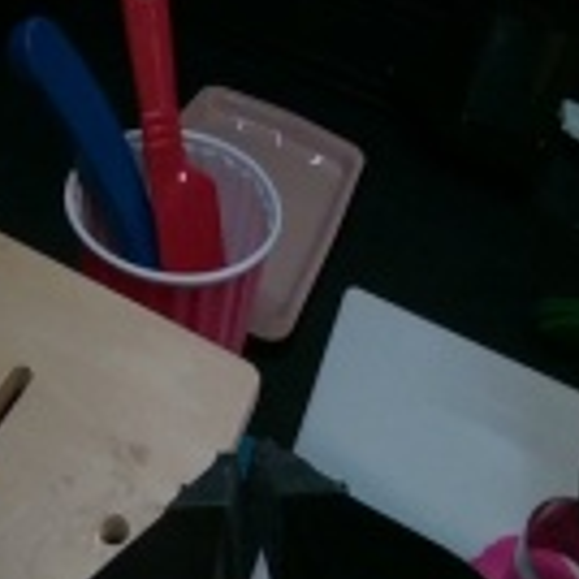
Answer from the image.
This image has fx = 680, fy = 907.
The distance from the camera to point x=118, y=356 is 240 mm.
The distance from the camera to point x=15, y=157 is 491 mm.
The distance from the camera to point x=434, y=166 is 600 mm.
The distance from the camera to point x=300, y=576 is 102 mm.
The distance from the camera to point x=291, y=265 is 477 mm.
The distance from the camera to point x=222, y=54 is 653 mm.
